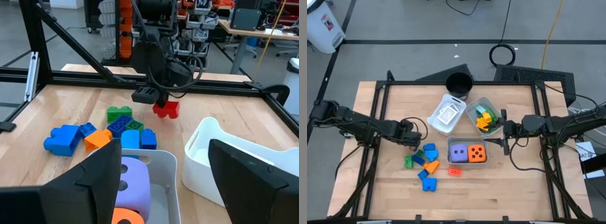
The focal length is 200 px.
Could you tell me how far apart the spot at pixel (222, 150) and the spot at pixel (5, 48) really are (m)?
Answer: 3.636 metres
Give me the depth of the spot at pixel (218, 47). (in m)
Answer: 3.839 metres
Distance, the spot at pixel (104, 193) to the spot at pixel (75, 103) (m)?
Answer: 0.535 metres
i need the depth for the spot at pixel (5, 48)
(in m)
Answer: 2.882 metres
